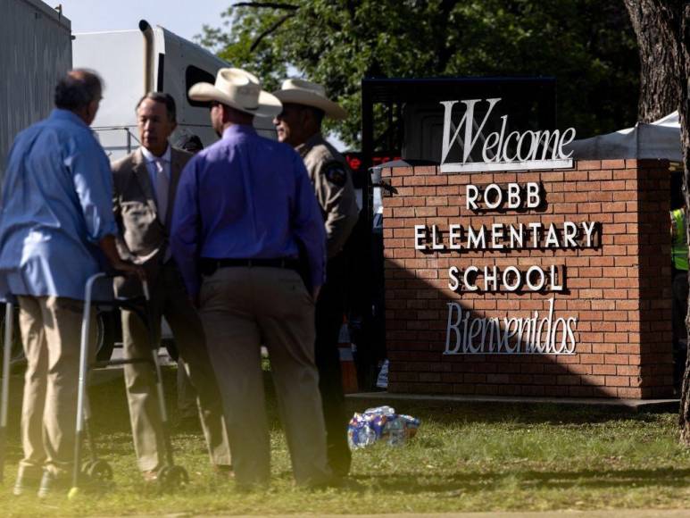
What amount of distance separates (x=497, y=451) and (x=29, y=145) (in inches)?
158

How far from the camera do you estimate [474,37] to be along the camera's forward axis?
65.7 m

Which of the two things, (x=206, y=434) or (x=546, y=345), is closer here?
(x=206, y=434)

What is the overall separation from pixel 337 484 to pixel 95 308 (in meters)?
1.47

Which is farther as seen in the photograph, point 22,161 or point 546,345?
point 546,345

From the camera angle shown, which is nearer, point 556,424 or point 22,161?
point 22,161

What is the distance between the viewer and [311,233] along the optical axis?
12.8 meters

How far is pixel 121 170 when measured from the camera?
46.1 ft

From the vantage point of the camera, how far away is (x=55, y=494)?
42.1 feet

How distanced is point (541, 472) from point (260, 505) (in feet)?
8.85

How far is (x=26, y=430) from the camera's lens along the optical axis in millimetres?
13153

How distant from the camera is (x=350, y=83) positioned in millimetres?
66921

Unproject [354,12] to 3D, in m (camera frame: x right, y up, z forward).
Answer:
(0.24, 5.91, 67.29)

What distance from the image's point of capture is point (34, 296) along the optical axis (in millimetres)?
12951

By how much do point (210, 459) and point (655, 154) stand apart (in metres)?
12.3

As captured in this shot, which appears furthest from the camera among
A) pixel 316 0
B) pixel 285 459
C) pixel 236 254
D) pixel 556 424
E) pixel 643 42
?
pixel 316 0

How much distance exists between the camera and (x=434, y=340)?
2238cm

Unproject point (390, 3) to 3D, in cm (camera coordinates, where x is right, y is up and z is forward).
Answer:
(107, 599, 6562)

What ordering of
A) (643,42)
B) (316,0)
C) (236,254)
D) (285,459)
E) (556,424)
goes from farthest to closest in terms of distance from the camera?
(316,0), (643,42), (556,424), (285,459), (236,254)

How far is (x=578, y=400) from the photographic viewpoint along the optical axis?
69.5ft

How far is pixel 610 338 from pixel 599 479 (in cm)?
746

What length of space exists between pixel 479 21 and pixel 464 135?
1732 inches

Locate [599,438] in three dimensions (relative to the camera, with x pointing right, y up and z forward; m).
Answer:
(1.58, -1.12, 17.40)
